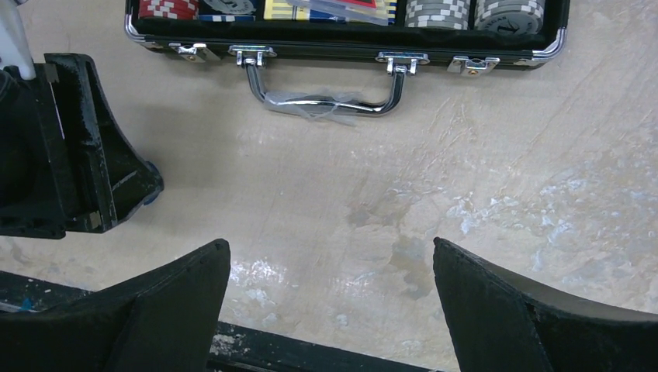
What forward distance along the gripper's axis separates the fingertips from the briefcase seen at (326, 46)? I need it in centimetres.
13.9 cm
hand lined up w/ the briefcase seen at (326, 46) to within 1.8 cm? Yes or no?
no
